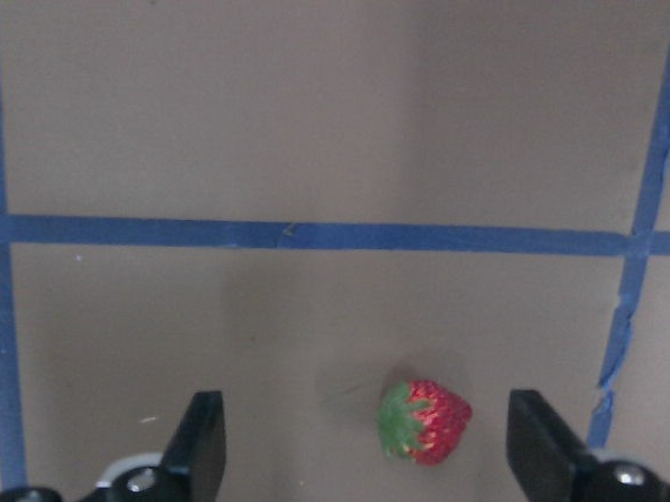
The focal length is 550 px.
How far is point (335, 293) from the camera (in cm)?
20.7
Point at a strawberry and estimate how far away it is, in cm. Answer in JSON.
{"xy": [424, 417], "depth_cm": 19.8}
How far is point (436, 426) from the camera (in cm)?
19.7
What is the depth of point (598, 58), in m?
0.195
